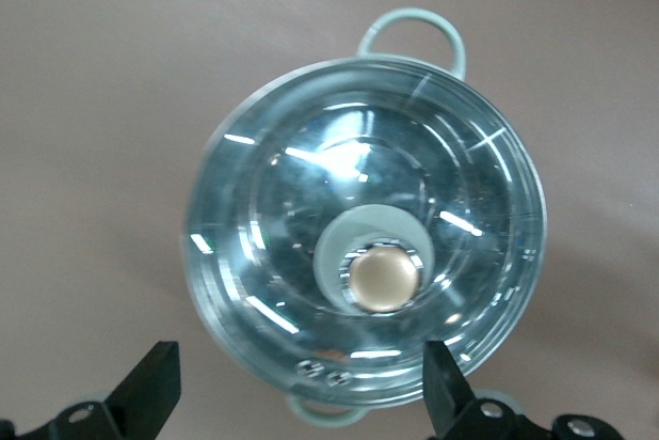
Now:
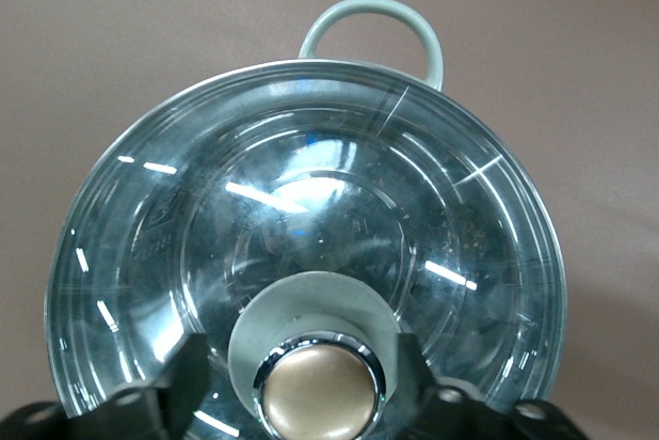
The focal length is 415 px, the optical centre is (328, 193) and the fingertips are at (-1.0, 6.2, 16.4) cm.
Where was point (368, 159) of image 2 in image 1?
[400, 129]
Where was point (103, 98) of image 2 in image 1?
[181, 74]
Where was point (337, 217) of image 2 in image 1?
[374, 173]
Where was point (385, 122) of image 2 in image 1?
[417, 101]
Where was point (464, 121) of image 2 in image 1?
[478, 102]
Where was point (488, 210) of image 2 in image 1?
[492, 171]
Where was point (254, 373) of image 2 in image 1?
[337, 268]
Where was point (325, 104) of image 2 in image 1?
[372, 88]
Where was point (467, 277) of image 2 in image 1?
[472, 225]
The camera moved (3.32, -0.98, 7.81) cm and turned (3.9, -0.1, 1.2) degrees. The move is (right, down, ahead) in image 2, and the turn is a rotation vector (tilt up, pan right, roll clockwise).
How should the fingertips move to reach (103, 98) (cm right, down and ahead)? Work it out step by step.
Same point in image 1: (181, 74)
Lens distortion: small
With the camera's turn undone = (181, 74) rotated by (-3.9, 0.1, -1.2) degrees = (182, 107)
Disparity in x = 182 - 103 = 79 px
Pixels from centre = 182 - 328 = -146 px
Depth = (focal length * move right - pixels from centre * move ahead) / disparity = (415 * 3.32 - (-146) * 7.81) / 79 = (1377.8 - (-1140.26)) / 79 = 2518.06 / 79 = 31.9 cm
Right of the camera ~ -17.5 cm
Down from the camera ~ -7.4 cm
From the fingertips = (right, down, depth) - fingertips = (-17.5, -7.4, 31.9) - (-1.0, 6.2, 16.4) = (-16.5, -13.6, 15.5) cm
Would closing now pinch that exact spot? no
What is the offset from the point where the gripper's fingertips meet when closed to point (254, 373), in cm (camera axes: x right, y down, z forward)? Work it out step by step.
Same point in image 1: (337, 268)
Lens distortion: small
With the camera's turn undone = (337, 268) rotated by (-3.9, 0.1, -1.2) degrees = (340, 297)
Disparity in x = 340 - 254 = 86 px
Pixels from centre = 340 - 328 = 12 px
Depth = (focal length * move right - pixels from centre * move ahead) / disparity = (415 * 3.32 - 12 * 7.81) / 86 = (1377.8 - 93.72) / 86 = 1284.08 / 86 = 14.9 cm
Right of the camera = (x - centre x) * depth / focal length = (254 - 328) * 14.9 / 415 = -2.7 cm
Down from the camera = (y - centre y) * depth / focal length = (373 - 193) * 14.9 / 415 = 6.5 cm
From the fingertips = (right, down, depth) - fingertips = (-2.7, 6.5, 14.9) - (-1.0, 6.2, 16.4) = (-1.7, 0.3, -1.5) cm
Would closing now pinch that exact spot? yes
